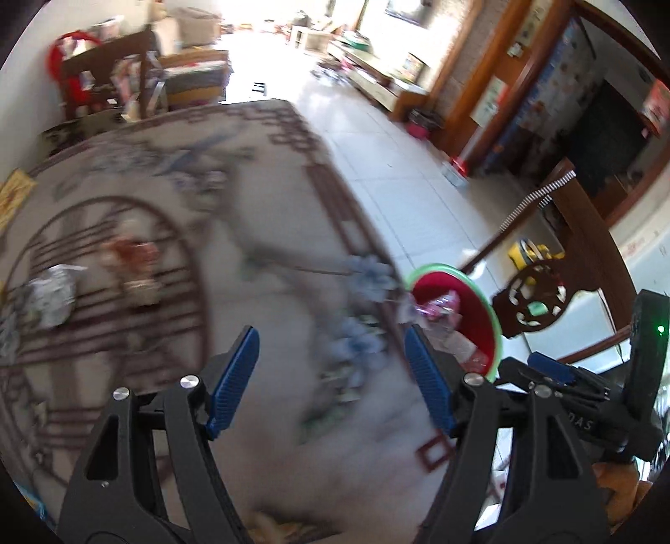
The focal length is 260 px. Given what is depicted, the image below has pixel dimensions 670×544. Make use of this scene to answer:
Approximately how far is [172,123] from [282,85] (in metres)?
2.43

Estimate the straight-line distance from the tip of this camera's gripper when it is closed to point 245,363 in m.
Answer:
0.05

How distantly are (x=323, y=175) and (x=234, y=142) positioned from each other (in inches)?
6.90

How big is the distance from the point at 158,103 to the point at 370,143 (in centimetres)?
165.1

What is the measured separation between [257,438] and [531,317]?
622 mm

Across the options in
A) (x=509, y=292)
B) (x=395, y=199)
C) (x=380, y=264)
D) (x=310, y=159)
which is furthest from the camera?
(x=395, y=199)

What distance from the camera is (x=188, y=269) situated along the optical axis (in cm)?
26.5

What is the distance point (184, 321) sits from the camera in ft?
0.77

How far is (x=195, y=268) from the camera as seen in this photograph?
268mm

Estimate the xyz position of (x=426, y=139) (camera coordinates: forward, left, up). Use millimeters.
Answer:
(2224, -924, 1217)

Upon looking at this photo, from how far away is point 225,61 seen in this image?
1326 mm

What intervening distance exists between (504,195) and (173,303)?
2742mm

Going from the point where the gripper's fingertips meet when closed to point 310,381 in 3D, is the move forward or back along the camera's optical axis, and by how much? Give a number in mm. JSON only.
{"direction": "forward", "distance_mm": 107}

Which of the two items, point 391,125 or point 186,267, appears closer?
point 186,267

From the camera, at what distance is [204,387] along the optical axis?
74 millimetres

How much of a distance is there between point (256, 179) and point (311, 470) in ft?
1.24

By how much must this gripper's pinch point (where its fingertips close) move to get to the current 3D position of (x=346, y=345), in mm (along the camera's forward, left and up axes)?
(135, -14, -53)

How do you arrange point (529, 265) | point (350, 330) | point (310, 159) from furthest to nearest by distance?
point (529, 265), point (310, 159), point (350, 330)

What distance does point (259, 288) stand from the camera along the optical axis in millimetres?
276

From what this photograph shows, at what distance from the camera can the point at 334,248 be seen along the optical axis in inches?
12.91

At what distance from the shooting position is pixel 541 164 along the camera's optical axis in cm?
240.1

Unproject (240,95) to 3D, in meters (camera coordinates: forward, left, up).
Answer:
(1.917, 0.868, 1.564)

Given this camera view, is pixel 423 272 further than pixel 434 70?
No

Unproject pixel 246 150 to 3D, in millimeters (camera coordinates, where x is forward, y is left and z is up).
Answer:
(392, 147, 193)

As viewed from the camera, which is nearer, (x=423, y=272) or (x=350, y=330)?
(x=350, y=330)

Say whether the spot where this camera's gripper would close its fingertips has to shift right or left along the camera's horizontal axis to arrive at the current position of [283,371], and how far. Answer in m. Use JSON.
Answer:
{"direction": "left", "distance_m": 0.049}

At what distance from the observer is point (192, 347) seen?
8.79 inches
